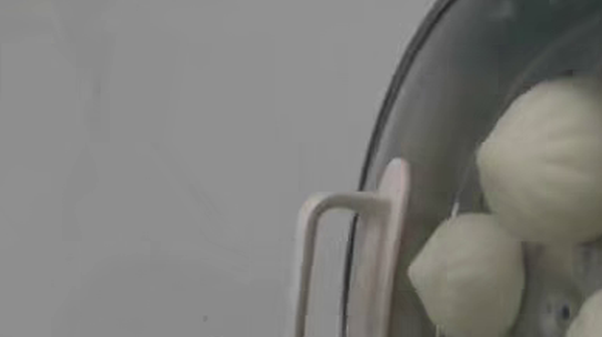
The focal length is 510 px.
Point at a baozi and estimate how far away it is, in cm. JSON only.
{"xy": [564, 144], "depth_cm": 20.8}
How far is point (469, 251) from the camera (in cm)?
27.4
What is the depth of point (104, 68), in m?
0.517
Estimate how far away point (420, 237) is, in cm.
33.6
